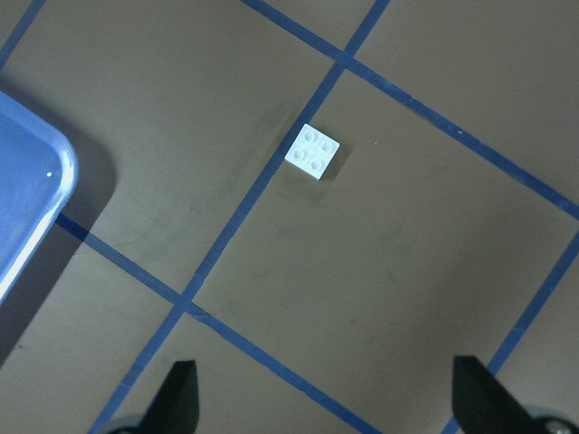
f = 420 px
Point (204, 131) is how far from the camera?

Roughly 34.6 cm.

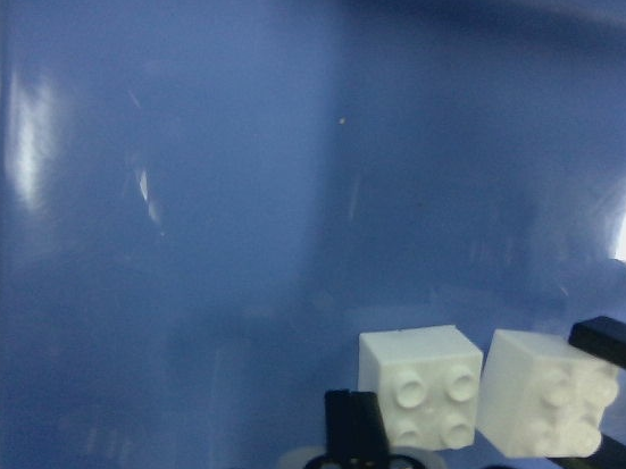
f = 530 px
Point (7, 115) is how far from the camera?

Roughly 12.7 cm.

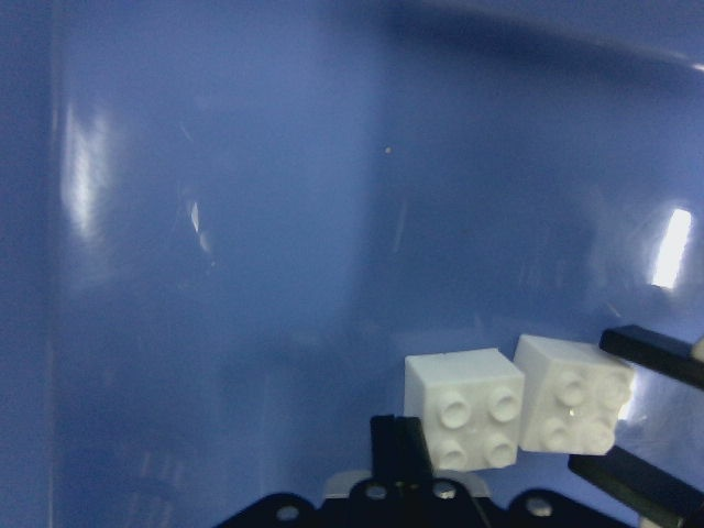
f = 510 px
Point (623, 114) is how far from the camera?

Roughly 16.0 cm.

